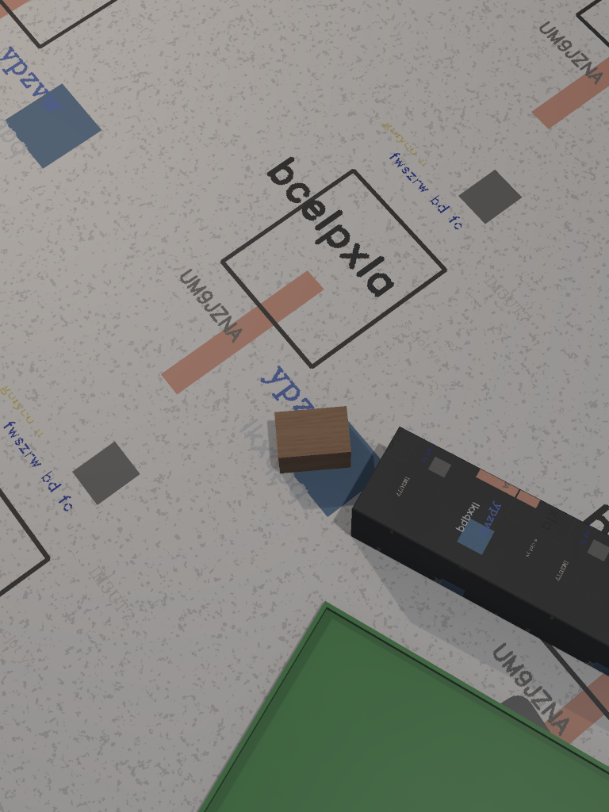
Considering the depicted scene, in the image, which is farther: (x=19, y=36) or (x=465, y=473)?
(x=19, y=36)

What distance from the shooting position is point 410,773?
0.844 metres

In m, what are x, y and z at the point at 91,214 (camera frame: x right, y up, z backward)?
(-0.163, 0.147, -1.001)

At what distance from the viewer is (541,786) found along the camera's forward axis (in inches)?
33.05

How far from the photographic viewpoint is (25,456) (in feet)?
3.057

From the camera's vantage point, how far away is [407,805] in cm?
83.7

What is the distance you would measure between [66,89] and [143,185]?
11.1 cm

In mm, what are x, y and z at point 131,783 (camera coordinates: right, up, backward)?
(-113, -246, -849)

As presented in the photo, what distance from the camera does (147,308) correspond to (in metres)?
0.971

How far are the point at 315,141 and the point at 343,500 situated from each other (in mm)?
293

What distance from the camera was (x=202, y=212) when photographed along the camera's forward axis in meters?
0.999

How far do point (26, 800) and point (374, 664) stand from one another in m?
0.243

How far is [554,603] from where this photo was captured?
0.816 metres

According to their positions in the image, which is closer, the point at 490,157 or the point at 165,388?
the point at 165,388

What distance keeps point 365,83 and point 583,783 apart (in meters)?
0.553

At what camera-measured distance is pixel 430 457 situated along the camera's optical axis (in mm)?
852

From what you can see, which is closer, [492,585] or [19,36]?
[492,585]
